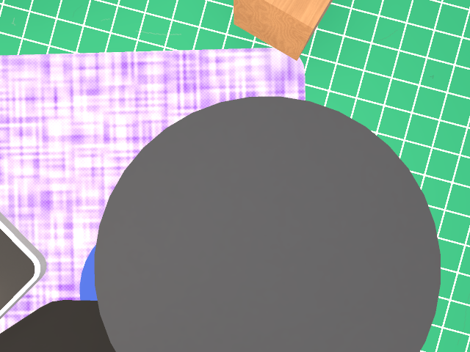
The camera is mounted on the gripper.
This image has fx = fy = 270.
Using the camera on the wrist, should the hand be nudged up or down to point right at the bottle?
up
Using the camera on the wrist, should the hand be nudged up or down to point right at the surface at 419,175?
up
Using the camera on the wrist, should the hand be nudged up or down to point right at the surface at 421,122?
up
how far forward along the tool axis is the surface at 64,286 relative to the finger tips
approximately 0.014 metres
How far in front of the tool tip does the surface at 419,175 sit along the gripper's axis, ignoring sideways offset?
approximately 0.024 metres
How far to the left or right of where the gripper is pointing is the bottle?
right: 0.023 metres
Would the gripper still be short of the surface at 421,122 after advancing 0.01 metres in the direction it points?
yep
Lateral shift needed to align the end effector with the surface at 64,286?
left: 0.088 metres
